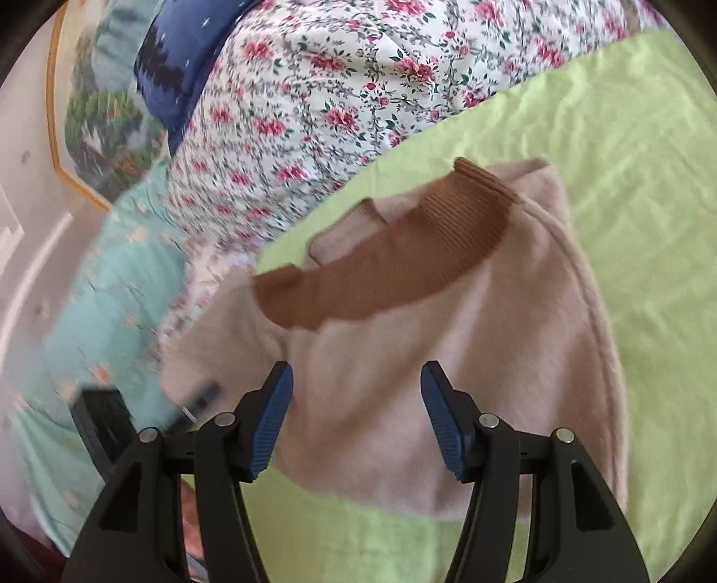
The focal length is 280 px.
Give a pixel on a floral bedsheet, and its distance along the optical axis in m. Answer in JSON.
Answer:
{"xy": [323, 90], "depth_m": 0.324}

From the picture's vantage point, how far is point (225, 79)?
31.3cm

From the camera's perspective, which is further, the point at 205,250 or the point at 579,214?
the point at 205,250

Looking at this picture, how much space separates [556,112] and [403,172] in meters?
0.216

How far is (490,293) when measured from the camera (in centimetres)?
17.1

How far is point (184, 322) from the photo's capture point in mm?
619

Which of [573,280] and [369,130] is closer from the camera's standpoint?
[573,280]

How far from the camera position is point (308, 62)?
0.920ft

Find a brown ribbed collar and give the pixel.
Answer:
(386,269)

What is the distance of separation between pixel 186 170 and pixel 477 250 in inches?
24.79

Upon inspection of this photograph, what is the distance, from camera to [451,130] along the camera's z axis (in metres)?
0.302

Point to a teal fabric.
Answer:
[103, 323]

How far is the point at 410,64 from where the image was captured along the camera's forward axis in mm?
255

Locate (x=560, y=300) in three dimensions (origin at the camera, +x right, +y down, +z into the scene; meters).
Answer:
(0.116, 0.001, 0.126)

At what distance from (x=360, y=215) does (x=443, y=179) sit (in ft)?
0.442

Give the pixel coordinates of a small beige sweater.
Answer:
(439, 359)

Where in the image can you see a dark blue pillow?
[179,58]

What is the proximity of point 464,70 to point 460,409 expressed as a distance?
15.34 inches

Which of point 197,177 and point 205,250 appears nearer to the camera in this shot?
point 197,177

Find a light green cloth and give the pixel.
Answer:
(628, 189)

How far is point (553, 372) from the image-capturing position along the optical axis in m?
0.111

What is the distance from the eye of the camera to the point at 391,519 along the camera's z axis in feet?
0.513

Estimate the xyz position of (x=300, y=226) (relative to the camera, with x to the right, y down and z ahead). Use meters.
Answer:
(-0.107, -0.139, 0.522)
